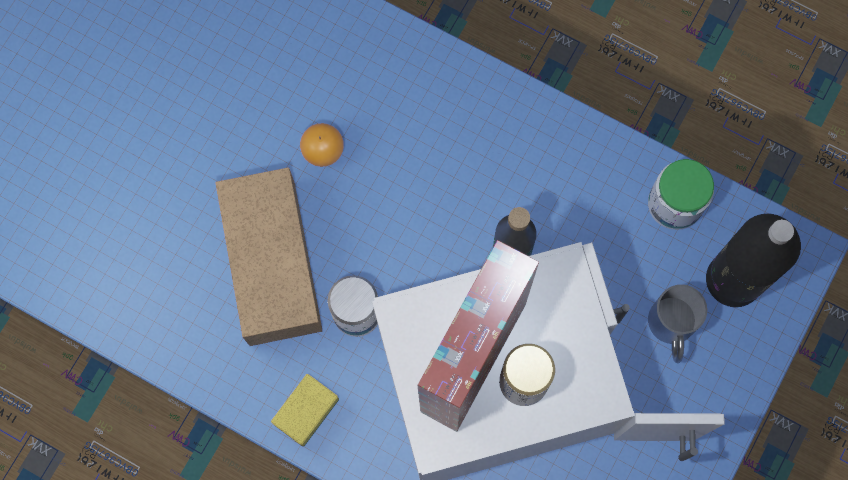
Q: distance between the box near 268,257 and the spot at 657,303? Report lengths in feet. Roughly is fine.
Answer:
approx. 2 feet
Give the depth of the can near 526,374 relative to the camera. Report lengths in feet. Roughly is fine.
Answer:
approx. 6 feet
What's the straight distance from the spot at 568,257 over to the spot at 141,200? Report lengths in feet. Roughly is fine.
Answer:
approx. 2 feet
